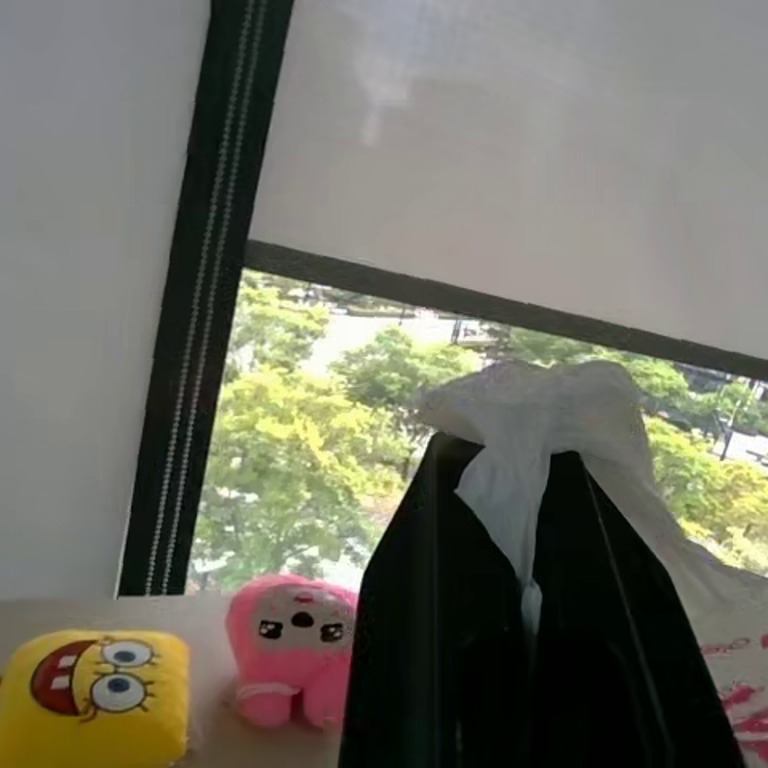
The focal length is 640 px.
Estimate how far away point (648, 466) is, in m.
0.109
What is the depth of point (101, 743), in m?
0.304
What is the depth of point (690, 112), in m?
0.771
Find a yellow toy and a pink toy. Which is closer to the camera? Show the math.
Yellow toy: at (80, 696), depth ~ 32.3 cm
Pink toy: at (296, 647), depth ~ 39.7 cm
Comparison: 32.3 < 39.7
Closer to the camera: yellow toy
